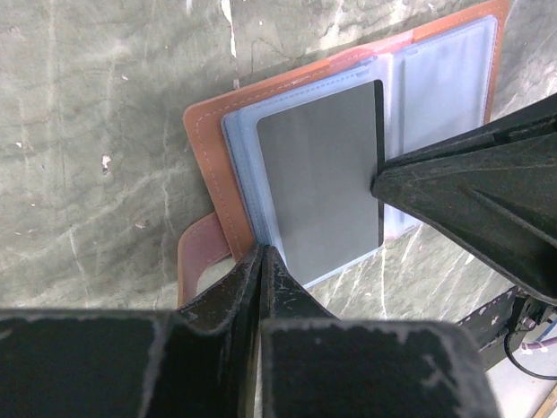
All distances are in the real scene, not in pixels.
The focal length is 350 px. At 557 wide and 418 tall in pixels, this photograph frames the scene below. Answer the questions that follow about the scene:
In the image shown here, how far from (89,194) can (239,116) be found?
56 mm

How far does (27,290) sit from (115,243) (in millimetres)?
31

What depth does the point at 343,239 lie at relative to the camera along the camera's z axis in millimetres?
166

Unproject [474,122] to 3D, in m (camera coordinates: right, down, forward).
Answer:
(0.102, -0.045, 0.182)

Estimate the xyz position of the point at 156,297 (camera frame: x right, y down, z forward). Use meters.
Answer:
(-0.050, 0.036, 0.143)

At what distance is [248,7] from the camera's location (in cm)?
11.4

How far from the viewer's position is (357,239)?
17.1cm

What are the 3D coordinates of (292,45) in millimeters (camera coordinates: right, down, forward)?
(5, -59, 127)

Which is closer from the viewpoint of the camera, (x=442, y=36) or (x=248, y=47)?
(x=248, y=47)

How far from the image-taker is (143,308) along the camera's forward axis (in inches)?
5.60

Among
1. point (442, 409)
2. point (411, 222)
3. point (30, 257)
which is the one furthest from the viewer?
point (411, 222)

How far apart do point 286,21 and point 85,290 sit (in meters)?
0.120

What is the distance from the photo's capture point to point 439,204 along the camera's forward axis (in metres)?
0.142

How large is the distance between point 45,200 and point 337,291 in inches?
5.92

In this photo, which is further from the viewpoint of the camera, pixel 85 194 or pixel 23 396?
pixel 85 194

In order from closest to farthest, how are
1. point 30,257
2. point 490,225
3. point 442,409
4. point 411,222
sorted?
1. point 442,409
2. point 30,257
3. point 490,225
4. point 411,222

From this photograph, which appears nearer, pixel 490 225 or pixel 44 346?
pixel 44 346

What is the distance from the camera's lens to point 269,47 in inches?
4.85

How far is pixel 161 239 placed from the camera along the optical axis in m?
0.134

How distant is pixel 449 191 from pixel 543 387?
714 mm

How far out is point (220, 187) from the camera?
0.131 m

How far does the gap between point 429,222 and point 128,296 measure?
0.417ft

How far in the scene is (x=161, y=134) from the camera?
0.386ft
